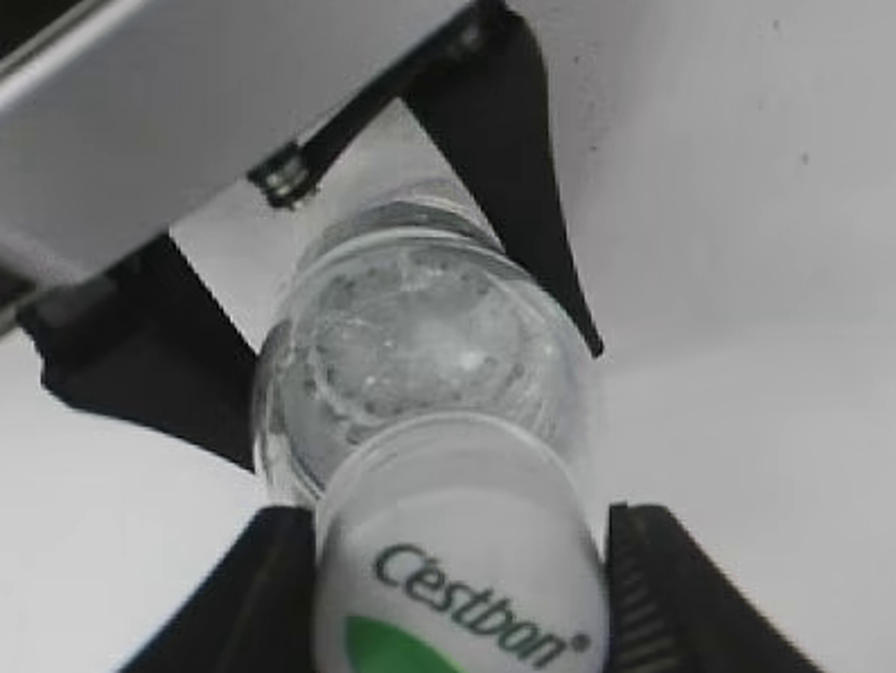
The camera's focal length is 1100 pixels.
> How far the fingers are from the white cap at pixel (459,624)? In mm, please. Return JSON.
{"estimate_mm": 12}
